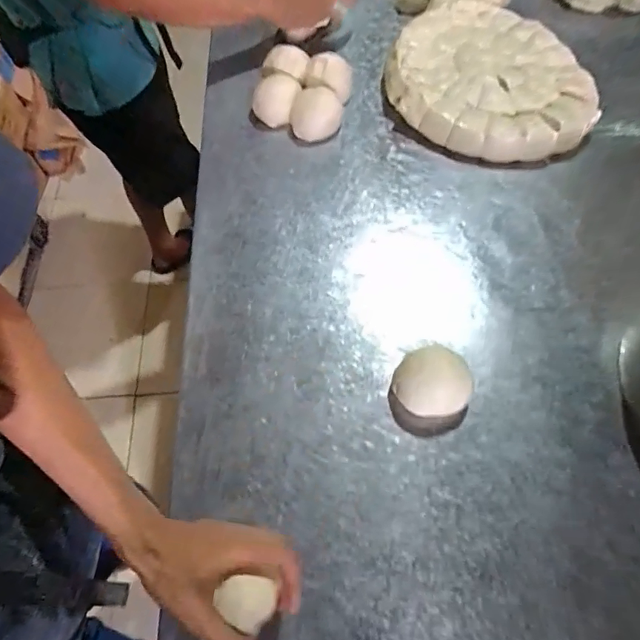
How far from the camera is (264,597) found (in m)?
0.393

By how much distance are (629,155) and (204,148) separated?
636 mm

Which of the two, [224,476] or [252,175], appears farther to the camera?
[252,175]

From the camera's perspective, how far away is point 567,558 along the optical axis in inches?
18.29

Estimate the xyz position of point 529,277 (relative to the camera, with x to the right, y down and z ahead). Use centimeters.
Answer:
(26.6, -5.4, 60.7)

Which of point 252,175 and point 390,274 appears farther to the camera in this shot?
point 252,175

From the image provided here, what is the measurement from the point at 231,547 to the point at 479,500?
25.8 centimetres

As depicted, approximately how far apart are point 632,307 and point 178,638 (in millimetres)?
620

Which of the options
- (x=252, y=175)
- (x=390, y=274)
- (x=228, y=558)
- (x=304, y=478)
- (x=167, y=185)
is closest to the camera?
(x=228, y=558)

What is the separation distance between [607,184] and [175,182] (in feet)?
2.825

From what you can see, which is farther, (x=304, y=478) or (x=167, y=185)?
(x=167, y=185)

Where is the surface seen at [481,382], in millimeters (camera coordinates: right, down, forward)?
(183, 71, 541)

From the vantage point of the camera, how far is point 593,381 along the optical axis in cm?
54.3

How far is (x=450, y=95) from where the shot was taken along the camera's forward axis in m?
0.733

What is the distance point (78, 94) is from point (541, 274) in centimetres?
81.0

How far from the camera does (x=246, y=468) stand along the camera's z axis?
517 millimetres

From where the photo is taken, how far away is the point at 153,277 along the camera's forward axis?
151.8cm

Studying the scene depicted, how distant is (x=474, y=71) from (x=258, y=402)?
0.614m

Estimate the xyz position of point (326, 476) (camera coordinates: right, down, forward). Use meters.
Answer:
(0.007, 0.167, 0.509)

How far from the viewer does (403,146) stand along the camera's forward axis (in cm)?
71.2

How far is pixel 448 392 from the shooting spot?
51.8 cm

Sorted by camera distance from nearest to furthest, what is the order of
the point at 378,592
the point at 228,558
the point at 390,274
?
1. the point at 228,558
2. the point at 378,592
3. the point at 390,274

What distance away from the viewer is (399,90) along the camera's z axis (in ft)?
2.336
